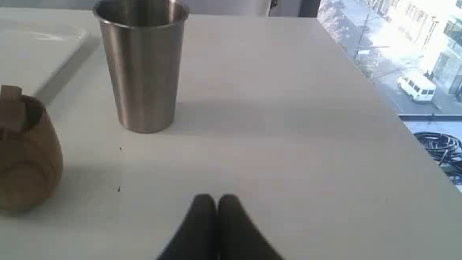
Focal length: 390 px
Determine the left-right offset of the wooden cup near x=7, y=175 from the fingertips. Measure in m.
Something like 0.145 m left.

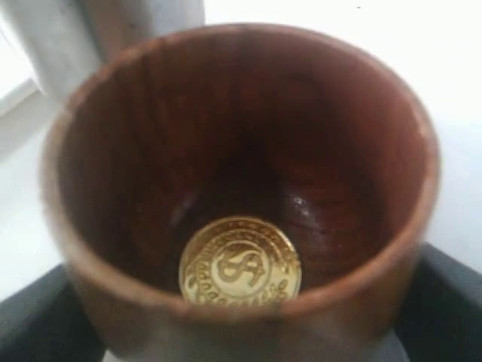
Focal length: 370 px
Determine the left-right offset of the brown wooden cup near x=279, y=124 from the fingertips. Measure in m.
Something like 0.010 m right.

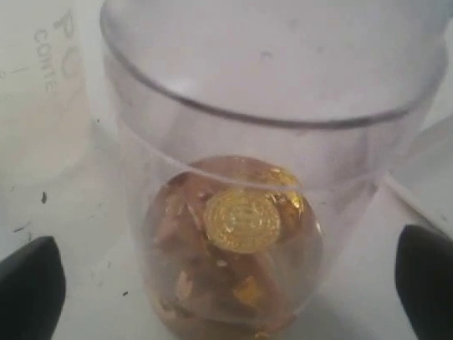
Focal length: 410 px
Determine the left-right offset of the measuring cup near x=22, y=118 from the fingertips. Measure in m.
Something like 0.109 m left.

